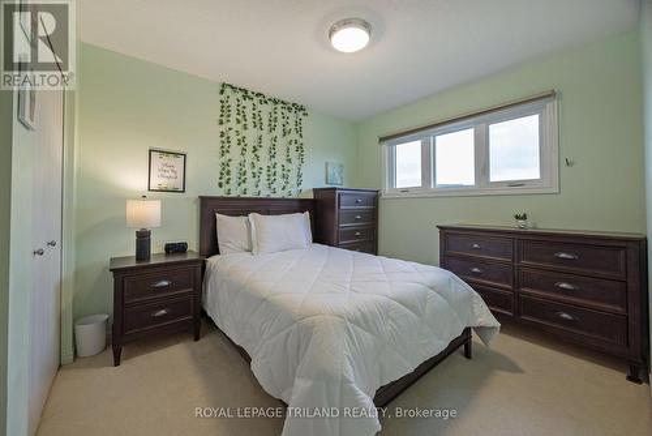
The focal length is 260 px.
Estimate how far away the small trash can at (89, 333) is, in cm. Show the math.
Edge pixels: (91, 314), (91, 356)
True size ≈ 30.6 cm
Size in pixels = 356 - 314 = 42 px
Distance from the camera = focal length * true size / size in pixels = 260 * 30.6 / 42 = 189.4 cm
